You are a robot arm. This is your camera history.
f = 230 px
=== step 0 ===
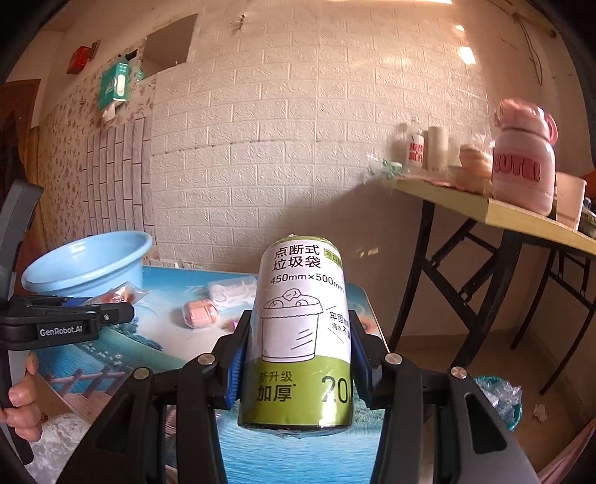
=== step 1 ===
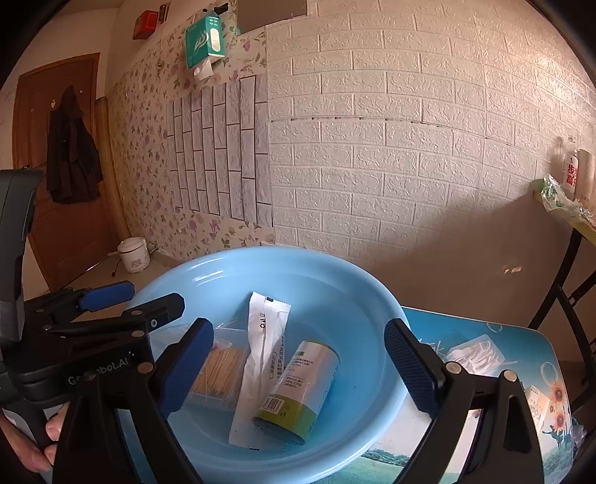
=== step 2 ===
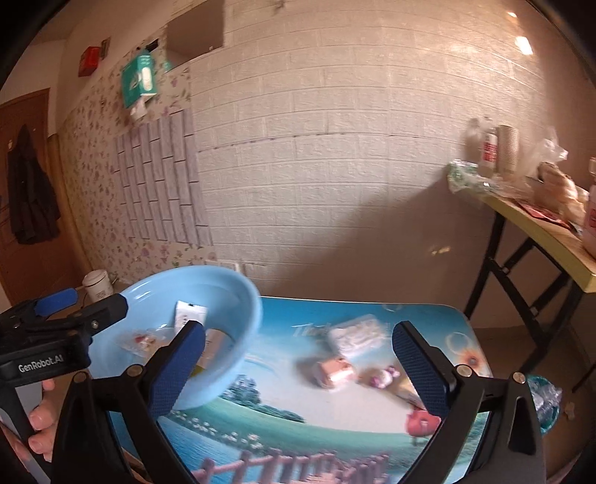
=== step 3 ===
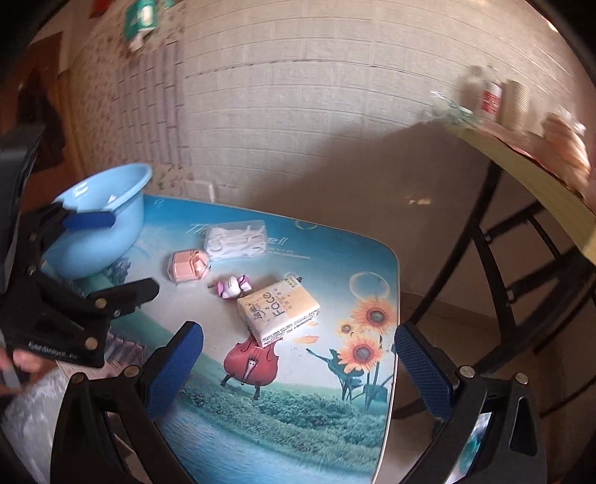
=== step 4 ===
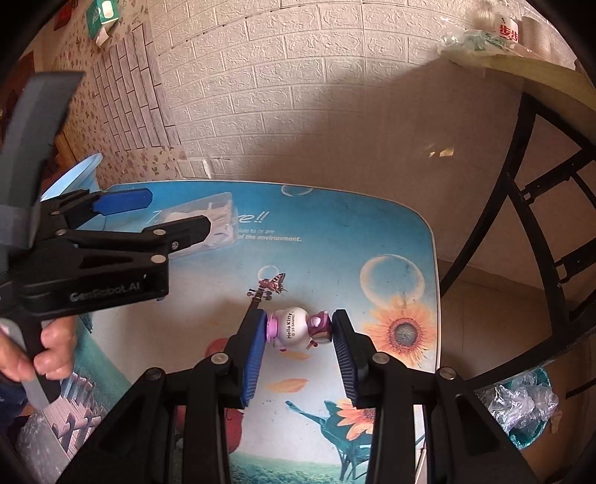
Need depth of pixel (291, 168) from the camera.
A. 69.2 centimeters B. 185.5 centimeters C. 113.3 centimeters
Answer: A. 69.2 centimeters
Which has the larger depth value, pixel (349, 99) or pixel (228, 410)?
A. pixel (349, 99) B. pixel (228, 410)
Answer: A. pixel (349, 99)
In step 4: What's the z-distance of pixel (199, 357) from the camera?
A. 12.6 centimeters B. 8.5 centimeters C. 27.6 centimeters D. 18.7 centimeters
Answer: A. 12.6 centimeters
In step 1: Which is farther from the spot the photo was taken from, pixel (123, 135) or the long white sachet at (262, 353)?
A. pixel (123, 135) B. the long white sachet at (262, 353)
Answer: A. pixel (123, 135)
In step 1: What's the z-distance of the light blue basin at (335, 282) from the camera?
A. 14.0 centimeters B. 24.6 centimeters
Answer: B. 24.6 centimeters
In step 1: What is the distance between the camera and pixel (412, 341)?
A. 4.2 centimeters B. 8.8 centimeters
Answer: B. 8.8 centimeters
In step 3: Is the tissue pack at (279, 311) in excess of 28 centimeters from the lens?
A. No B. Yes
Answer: A. No
